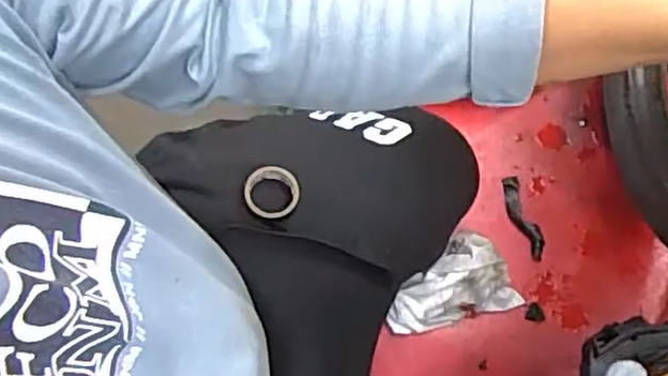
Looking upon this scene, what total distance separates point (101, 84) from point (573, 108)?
674 millimetres

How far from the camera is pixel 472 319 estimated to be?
799mm

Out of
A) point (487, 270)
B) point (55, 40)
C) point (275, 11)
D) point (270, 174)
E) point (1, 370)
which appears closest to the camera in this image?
point (1, 370)

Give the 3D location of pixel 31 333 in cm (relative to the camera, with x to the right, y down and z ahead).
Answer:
(-10.9, 5.3, 25.1)

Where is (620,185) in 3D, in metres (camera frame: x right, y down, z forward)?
(0.346, -0.003, 0.843)

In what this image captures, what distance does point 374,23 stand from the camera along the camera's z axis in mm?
316

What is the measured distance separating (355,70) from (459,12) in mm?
59

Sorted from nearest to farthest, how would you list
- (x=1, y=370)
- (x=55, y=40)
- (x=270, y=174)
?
(x=1, y=370) → (x=55, y=40) → (x=270, y=174)

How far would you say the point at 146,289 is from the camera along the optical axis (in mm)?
330

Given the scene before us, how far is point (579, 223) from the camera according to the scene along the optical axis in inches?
32.55

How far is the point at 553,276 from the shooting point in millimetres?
808

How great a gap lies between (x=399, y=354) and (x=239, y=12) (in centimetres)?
53.9

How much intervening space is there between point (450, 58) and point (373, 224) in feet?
1.03

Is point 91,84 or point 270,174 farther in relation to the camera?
point 270,174

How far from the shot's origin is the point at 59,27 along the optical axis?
29.5 centimetres

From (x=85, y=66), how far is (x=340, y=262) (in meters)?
0.33

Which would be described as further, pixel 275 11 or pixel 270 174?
pixel 270 174

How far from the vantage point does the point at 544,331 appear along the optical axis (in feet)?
2.57

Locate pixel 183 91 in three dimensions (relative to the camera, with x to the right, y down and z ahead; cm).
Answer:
(-7.9, -5.1, 36.6)

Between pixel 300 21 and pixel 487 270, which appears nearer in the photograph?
pixel 300 21

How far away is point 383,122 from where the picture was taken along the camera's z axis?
0.67 metres

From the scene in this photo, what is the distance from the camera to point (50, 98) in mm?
279

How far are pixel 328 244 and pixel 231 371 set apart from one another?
0.669 feet
